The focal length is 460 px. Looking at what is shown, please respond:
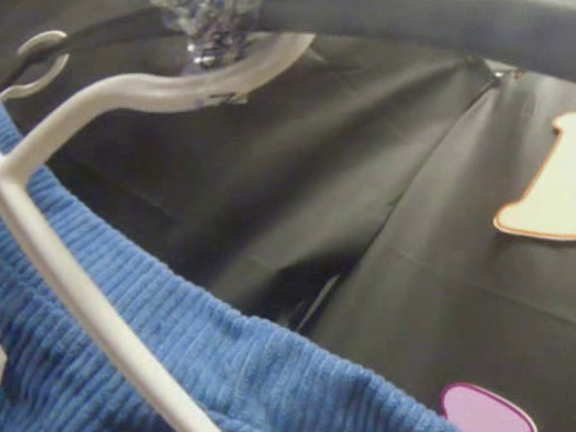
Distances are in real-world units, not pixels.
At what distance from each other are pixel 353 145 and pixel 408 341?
1.374ft

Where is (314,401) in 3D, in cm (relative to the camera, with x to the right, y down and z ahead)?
(0.5, 6.0, 12.1)

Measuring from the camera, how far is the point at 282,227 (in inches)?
29.10

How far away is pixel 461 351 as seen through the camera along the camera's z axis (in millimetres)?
482

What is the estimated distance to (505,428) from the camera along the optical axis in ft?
1.210

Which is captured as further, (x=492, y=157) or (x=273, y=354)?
(x=492, y=157)

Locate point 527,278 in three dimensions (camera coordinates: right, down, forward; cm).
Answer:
(29.7, 8.3, 48.7)

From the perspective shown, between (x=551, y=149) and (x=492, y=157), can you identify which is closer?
(x=551, y=149)

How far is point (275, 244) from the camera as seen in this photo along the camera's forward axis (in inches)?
28.73

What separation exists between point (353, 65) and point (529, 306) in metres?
0.607

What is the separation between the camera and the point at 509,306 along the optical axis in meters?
0.477

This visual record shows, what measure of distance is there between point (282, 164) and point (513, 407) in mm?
551

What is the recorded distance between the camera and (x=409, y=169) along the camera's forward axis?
0.839 metres

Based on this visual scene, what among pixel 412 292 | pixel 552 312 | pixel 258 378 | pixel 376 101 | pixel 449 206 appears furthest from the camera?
pixel 376 101

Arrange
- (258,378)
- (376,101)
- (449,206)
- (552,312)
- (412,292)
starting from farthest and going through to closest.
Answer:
1. (376,101)
2. (449,206)
3. (412,292)
4. (552,312)
5. (258,378)

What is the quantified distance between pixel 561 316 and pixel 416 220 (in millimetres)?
345

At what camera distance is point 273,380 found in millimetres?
128

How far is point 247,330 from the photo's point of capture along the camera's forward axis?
0.141m

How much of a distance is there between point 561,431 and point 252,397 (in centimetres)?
37.8

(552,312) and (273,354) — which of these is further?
(552,312)

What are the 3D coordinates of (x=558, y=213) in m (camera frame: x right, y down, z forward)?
(0.361, -0.016, 0.527)

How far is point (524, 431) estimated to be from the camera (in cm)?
35.0

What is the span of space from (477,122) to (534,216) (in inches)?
14.85
